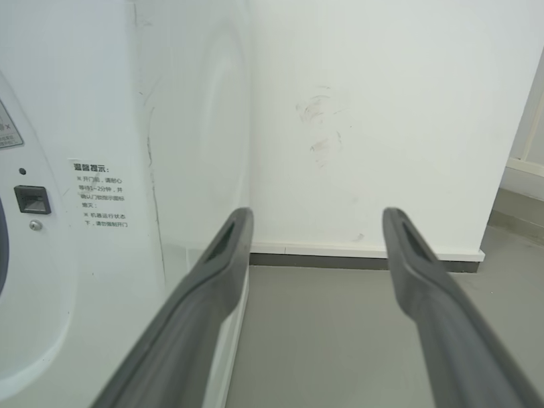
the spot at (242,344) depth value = 749 mm
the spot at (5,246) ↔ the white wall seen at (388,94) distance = 778 mm
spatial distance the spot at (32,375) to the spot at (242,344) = 467 mm
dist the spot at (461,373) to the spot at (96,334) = 316 mm
